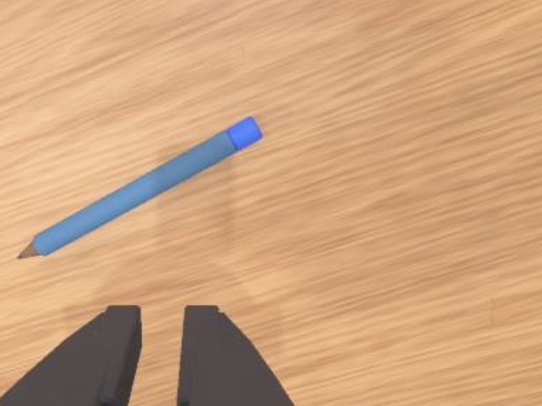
**How far does the spot at pixel [396, 172] sit from the spot at pixel [454, 325], in millimeters? Number only.**
77

**What's the spatial distance between the spot at pixel [317, 237] and the pen at pixel [145, 188], in millimeters? Number only.**
78

**what is distance of the pen at pixel [145, 188] to the camera
[millimeters] Number only.**
151

**From this vantage point, how far off is the spot at pixel [396, 172], in millimeters? Number only.**
174

